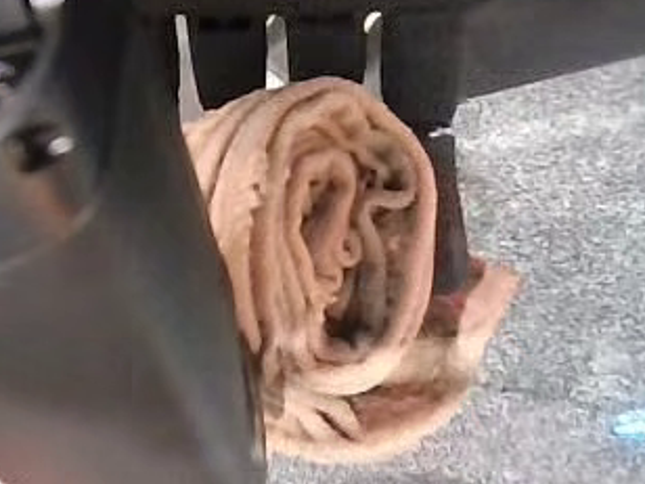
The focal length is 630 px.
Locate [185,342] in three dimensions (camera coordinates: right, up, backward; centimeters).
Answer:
(-1.6, -1.2, -7.5)

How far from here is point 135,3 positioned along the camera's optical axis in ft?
0.210

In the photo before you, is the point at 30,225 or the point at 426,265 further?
the point at 426,265

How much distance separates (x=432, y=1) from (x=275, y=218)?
0.121ft

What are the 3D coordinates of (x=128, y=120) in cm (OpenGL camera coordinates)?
(-2.0, 1.2, -6.1)

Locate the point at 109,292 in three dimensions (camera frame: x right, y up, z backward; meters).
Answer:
(-0.022, -0.005, -0.065)

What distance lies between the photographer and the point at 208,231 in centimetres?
7.8

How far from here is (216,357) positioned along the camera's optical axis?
81 millimetres

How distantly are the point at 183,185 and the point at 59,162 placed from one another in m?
0.018

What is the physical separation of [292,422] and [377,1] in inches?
2.64

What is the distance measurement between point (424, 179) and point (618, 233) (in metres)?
0.421

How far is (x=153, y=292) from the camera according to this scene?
0.227 ft

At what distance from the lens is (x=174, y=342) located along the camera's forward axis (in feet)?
0.240

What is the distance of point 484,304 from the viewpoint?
12.6cm

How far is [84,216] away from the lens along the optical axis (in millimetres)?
60

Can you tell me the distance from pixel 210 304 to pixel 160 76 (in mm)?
29

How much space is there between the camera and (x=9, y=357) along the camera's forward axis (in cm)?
6.5

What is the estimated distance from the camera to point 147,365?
0.072 m

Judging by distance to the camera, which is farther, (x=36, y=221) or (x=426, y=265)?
(x=426, y=265)

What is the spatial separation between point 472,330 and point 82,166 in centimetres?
8.7
